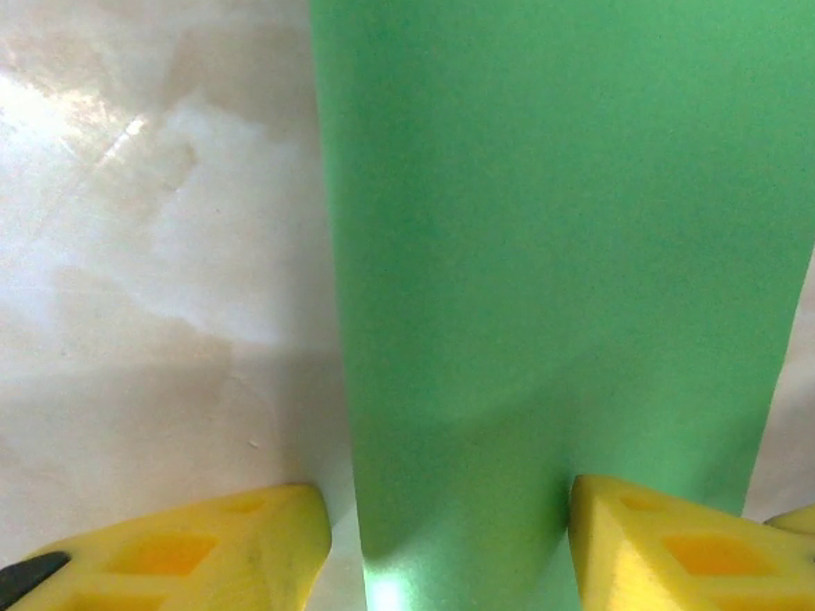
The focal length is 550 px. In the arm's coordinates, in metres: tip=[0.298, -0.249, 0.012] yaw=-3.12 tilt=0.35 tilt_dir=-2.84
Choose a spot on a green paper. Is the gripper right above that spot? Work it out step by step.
Green paper: pixel (581, 153)
Where the gripper would land: (439, 499)
Offset right in the picture ≈ 0.019 m
Offset up in the picture ≈ 0.058 m
Picture right, in the arm's axes = (cos(yaw), sin(yaw)) = (cos(-3.12), sin(-3.12)) = (-1.000, -0.022)
Picture up, in the arm's axes = (-sin(yaw), cos(yaw)) = (0.022, -1.000)
Move = offset right * picture right + offset up * picture up = 0.019 * (-1.000, -0.022) + 0.058 * (0.022, -1.000) = (-0.018, -0.058) m
Target = tip + move = (0.298, -0.249) + (-0.018, -0.058) = (0.280, -0.307) m
Length of the move = sqrt((-0.018)^2 + (-0.058)^2) = 0.061 m
Lined up (within 0.02 m)? 0.061 >= 0.02, so no
